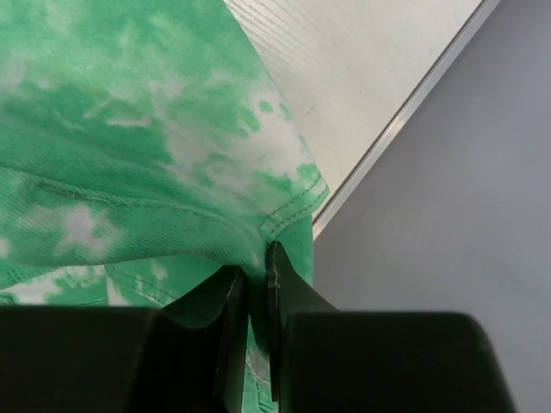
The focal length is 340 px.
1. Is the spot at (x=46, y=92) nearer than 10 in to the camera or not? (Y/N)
Y
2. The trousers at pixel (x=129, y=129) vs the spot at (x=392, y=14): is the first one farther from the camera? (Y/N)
N
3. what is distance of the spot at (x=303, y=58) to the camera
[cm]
Depth: 20.4 cm.
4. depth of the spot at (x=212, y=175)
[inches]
Close to 6.9 in.
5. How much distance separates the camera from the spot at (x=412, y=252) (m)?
The spot at (x=412, y=252) sits about 0.248 m away.
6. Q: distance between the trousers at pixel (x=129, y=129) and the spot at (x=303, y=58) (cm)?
The distance is about 11.0 cm.
